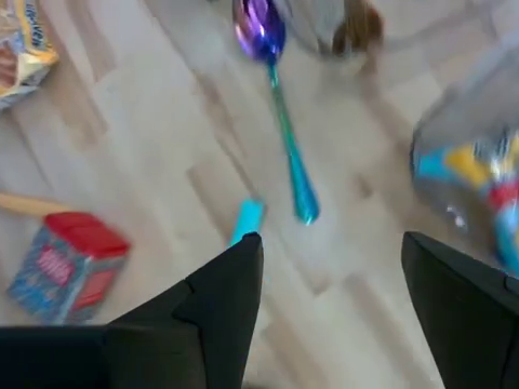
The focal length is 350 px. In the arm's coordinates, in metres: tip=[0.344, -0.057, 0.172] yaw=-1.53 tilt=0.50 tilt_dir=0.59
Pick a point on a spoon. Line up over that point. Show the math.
Spoon: pixel (260, 27)
Where the gripper would land: (383, 228)
Error right in the picture: about -0.094 m
Error up in the picture: about 0.161 m
Picture right, in the arm's axes = (cos(yaw), sin(yaw)) = (cos(-1.53), sin(-1.53)) = (0.041, -0.999)
Picture up, in the arm's axes = (-sin(yaw), cos(yaw)) = (0.999, 0.041)
Move = error right * picture right + error up * picture up = -0.094 * (0.041, -0.999) + 0.161 * (0.999, 0.041) = (0.157, 0.101) m
New position = tip + move = (0.344, -0.057) + (0.157, 0.101) = (0.501, 0.044) m
Length of the move = sqrt(0.157^2 + 0.101^2) = 0.187 m
Already lined up (within 0.02 m)? 0.187 >= 0.02, so no
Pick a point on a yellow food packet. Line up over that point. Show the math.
Yellow food packet: pixel (12, 57)
Where the gripper would land: (383, 228)
Error right in the picture: about -0.325 m
Error up in the picture: about 0.151 m
Picture right, in the arm's axes = (cos(yaw), sin(yaw)) = (cos(-1.53), sin(-1.53)) = (0.041, -0.999)
Picture up, in the arm's axes = (-sin(yaw), cos(yaw)) = (0.999, 0.041)
Move = error right * picture right + error up * picture up = -0.325 * (0.041, -0.999) + 0.151 * (0.999, 0.041) = (0.138, 0.331) m
New position = tip + move = (0.344, -0.057) + (0.138, 0.331) = (0.482, 0.274) m
Length of the move = sqrt(0.138^2 + 0.331^2) = 0.359 m
Already lined up (within 0.02 m)? 0.359 >= 0.02, so no
